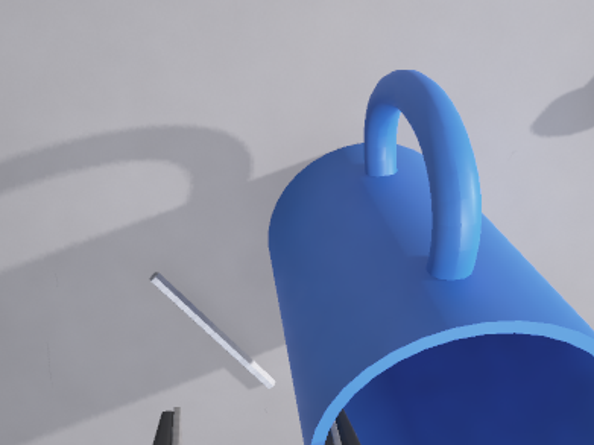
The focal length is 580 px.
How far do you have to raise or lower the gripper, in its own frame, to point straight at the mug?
Target offset 33 mm up.

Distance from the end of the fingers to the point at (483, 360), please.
About 91 mm.

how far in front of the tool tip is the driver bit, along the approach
95 mm from the fingertips.

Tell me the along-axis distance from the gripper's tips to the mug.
It's 5 mm.

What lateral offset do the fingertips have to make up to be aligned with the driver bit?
9 mm left or so.

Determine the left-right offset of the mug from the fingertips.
Something like 29 mm right.

